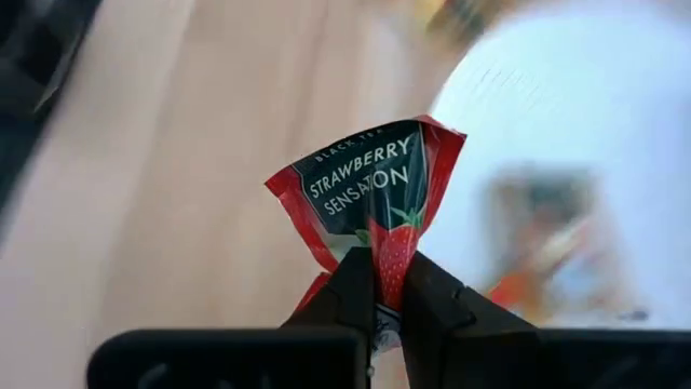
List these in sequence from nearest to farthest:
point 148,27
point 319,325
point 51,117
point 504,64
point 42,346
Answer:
point 319,325
point 42,346
point 51,117
point 148,27
point 504,64

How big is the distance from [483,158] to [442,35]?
7.9 centimetres

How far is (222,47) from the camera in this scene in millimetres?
179

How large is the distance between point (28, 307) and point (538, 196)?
23.2 cm

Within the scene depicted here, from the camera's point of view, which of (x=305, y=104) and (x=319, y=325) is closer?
(x=319, y=325)

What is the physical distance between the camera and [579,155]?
0.196 m

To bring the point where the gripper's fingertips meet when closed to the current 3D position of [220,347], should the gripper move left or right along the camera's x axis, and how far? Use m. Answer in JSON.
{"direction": "left", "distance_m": 0.023}

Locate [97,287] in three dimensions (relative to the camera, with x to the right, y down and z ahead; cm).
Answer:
(-10.1, 3.7, 13.9)

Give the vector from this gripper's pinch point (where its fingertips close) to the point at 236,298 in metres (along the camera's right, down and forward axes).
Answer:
(-0.057, 0.025, 0.038)

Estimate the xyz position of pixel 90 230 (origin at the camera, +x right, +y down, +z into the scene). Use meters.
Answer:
(-0.108, 0.015, 0.145)

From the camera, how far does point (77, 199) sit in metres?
0.147

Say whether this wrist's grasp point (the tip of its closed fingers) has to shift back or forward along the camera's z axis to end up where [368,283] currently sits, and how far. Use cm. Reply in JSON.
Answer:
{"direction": "back", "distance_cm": 3.3}

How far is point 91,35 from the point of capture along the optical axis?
16.9cm

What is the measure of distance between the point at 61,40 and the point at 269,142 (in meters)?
0.100

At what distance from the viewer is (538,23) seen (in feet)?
0.720

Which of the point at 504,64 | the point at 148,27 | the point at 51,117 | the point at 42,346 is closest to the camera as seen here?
the point at 42,346

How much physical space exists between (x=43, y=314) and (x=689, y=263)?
310 mm

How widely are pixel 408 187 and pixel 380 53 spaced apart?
0.128m

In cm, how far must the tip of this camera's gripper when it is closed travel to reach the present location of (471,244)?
7.8

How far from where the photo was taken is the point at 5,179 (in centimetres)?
14.4

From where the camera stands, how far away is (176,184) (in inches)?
6.15

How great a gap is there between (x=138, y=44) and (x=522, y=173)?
20.7 centimetres

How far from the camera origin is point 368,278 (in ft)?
0.260

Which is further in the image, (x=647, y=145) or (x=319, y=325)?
(x=647, y=145)

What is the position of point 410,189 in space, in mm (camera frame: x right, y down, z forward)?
(17, -2, 93)

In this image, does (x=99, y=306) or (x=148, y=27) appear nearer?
(x=99, y=306)

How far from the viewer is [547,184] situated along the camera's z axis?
0.184 m
